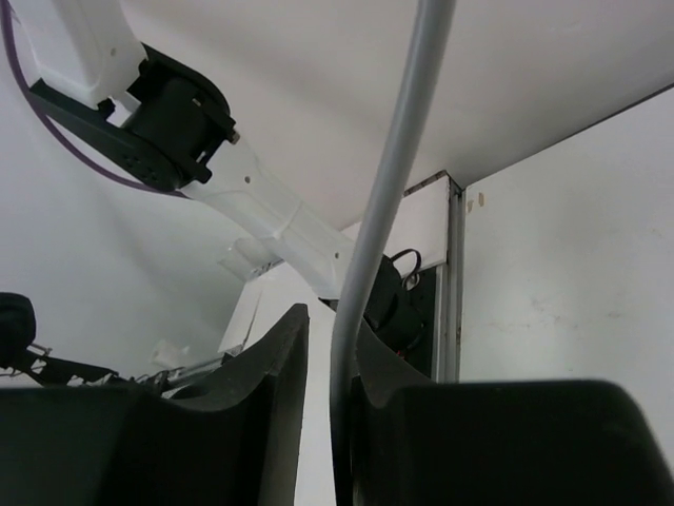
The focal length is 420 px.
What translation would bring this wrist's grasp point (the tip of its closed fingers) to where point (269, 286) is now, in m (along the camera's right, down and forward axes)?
(-0.159, 0.051, 0.830)

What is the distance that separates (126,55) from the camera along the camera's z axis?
1.058 feet

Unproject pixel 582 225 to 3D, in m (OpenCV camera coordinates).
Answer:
(0.269, -0.034, 0.455)

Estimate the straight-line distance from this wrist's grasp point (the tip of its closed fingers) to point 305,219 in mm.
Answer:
279

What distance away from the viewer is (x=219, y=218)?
1022mm

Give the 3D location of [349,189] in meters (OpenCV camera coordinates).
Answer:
(0.019, -0.125, 0.780)

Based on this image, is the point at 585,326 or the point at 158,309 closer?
the point at 585,326

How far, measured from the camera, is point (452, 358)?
0.48 meters

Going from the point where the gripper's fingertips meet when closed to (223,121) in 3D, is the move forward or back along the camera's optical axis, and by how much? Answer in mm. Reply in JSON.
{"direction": "forward", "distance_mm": 214}

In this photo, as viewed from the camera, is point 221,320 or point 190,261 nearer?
point 190,261

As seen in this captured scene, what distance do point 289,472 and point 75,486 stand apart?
2.67 inches

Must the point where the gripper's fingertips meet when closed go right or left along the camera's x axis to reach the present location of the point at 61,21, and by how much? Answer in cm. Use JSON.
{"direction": "left", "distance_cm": 17.4}

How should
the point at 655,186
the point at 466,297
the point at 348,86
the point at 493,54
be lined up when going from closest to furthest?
1. the point at 655,186
2. the point at 466,297
3. the point at 493,54
4. the point at 348,86

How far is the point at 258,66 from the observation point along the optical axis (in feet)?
2.03

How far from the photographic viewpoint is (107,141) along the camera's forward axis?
332mm

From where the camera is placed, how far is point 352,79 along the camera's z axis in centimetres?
61.9

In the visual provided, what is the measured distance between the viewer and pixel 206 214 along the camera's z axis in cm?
102.4

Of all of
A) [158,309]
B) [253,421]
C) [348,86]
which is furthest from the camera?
[158,309]

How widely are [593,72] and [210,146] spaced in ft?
1.71

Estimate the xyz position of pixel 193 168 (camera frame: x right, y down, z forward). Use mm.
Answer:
(-123, -74, 351)

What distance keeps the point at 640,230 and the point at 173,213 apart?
3.162 feet

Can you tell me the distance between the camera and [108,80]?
31.6 cm

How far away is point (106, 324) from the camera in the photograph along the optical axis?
1467 mm

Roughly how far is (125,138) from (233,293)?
0.98 meters

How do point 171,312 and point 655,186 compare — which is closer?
point 655,186

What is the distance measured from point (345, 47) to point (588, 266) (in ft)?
1.39

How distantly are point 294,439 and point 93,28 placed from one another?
31.8 cm
